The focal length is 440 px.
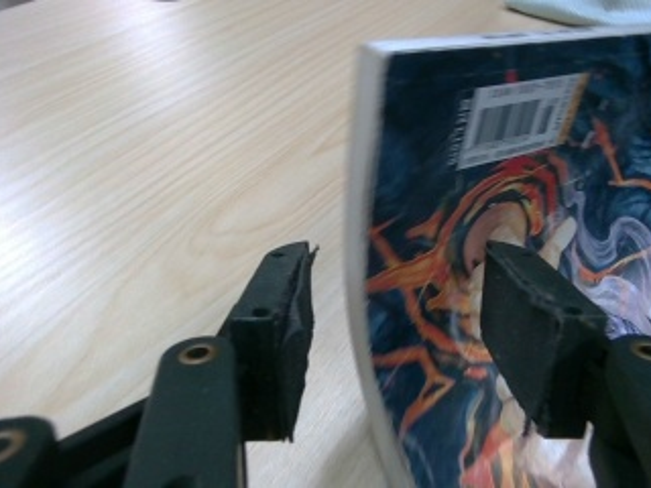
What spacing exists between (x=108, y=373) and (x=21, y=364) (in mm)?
32

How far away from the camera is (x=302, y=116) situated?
0.838 feet

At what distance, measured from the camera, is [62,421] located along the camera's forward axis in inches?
5.79

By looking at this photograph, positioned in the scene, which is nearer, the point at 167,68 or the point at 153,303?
the point at 153,303

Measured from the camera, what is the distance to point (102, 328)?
170 millimetres

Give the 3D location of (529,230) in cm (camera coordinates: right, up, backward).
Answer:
(6.3, 0.4, -13.2)

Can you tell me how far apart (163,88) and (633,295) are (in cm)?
27.7

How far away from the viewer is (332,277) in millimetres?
177

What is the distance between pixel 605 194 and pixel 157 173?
0.199 metres

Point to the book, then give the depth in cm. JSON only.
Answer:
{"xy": [647, 204], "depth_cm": 14.5}

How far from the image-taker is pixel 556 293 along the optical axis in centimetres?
7.2

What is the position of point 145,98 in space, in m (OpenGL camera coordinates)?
(-0.109, 0.089, -0.278)

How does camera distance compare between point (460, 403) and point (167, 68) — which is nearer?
point (460, 403)

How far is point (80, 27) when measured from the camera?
0.357m

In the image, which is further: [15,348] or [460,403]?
[15,348]

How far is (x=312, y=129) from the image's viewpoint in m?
0.247

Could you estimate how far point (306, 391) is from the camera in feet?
0.481

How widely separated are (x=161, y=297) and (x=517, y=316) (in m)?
0.139
